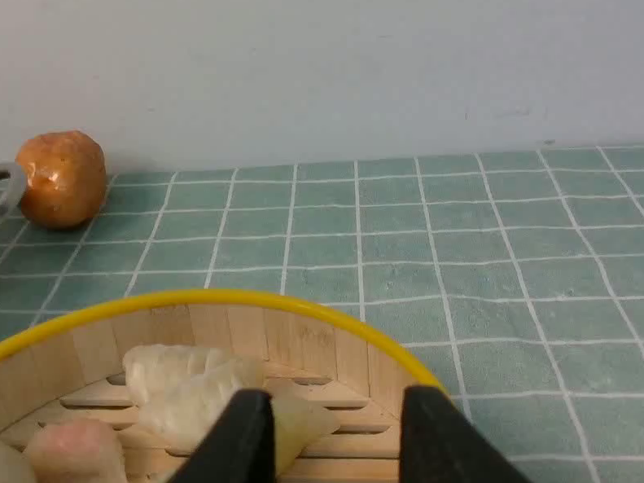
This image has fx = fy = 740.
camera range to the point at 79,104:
21.9 in.
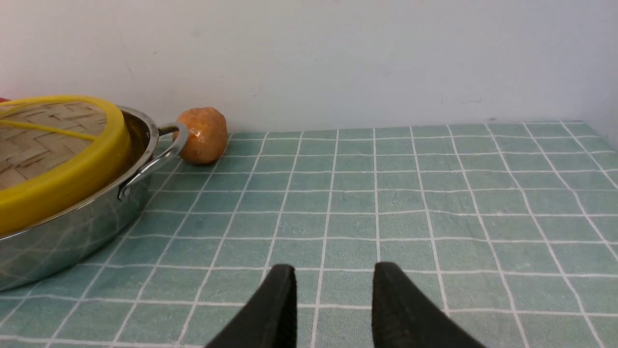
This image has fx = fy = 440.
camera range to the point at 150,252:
15.7 in.
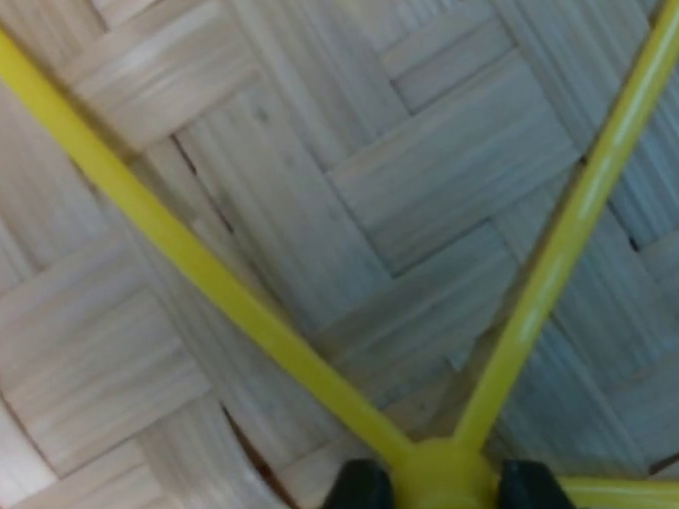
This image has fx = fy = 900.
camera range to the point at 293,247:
4.7 in.
